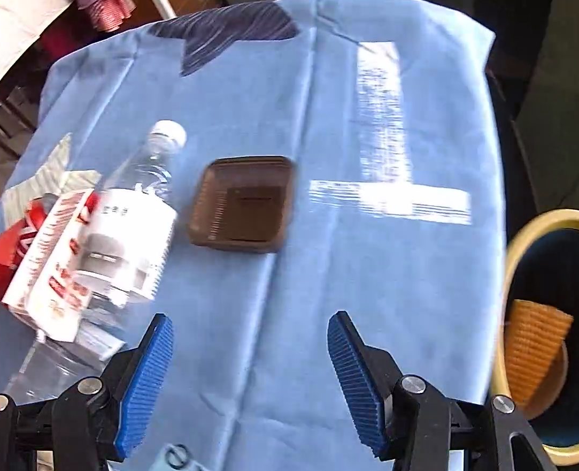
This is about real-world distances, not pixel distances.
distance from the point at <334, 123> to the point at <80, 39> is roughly 165.2 centimeters
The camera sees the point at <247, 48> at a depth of 33.2 centimeters.
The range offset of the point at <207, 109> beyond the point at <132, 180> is 8.4 centimeters.
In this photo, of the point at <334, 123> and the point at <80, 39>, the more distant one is the point at <80, 39>.
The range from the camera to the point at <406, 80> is 26.8 centimeters.
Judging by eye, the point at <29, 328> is 23.7 centimeters from the camera.
